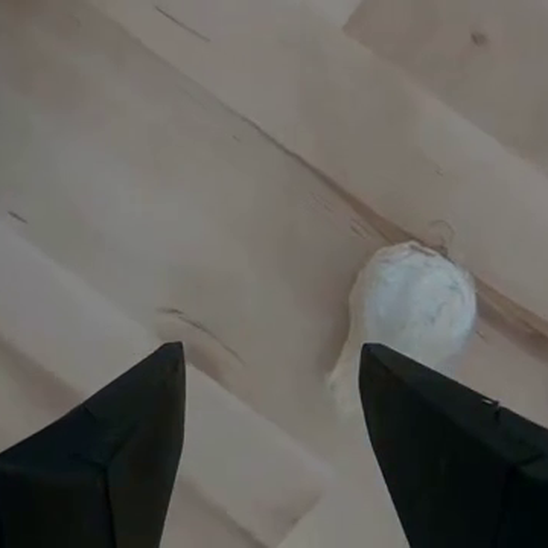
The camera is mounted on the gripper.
### The whitish garlic bulb at [414, 302] — how far ahead of the fingertips along the approach axis? Reply in plain English.
5.4 cm along the approach axis.

### Exercise: find the lateral displacement from the fingertips to the whitish garlic bulb at [414, 302]. Reply in plain English.
I'd say 5.0 cm right.

